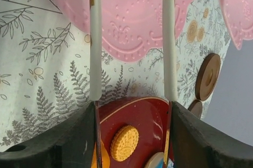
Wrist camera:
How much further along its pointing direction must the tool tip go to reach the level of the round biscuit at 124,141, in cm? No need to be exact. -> The round biscuit at 124,141 is 4 cm ahead.
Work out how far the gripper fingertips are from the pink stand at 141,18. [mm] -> About 140 mm straight-line.
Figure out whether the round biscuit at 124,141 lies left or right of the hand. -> left
